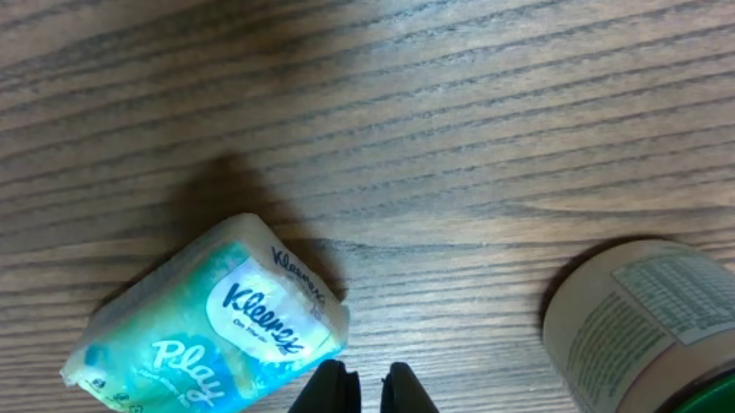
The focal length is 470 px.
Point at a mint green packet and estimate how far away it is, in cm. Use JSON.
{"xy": [231, 320], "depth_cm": 13.4}
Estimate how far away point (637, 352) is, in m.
0.130
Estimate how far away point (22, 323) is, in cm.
16.4
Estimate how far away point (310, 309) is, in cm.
14.1
